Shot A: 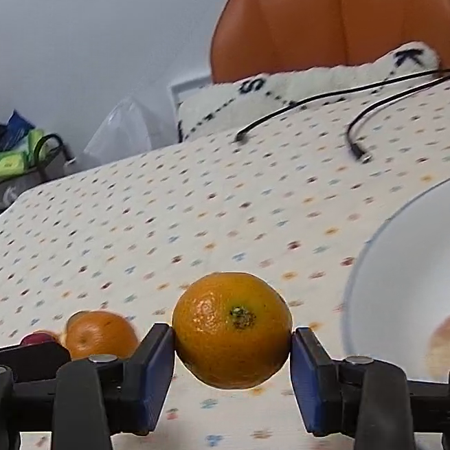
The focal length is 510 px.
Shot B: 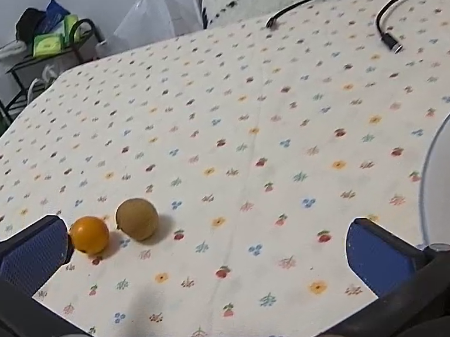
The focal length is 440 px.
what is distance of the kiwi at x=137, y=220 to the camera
25.3cm
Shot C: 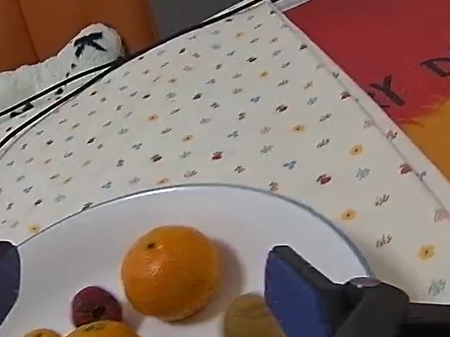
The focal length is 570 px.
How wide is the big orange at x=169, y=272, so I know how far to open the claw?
4.4cm
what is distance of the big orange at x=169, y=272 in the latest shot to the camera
22.5cm
